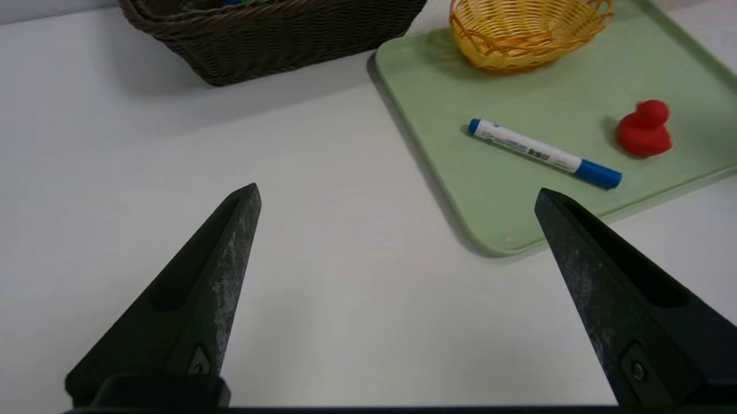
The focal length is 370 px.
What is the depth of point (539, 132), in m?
0.369
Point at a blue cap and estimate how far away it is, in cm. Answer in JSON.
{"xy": [599, 174], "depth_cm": 33.4}
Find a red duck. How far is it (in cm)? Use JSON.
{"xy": [643, 129], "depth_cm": 34.7}
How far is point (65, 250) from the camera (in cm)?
29.0
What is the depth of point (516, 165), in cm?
34.9
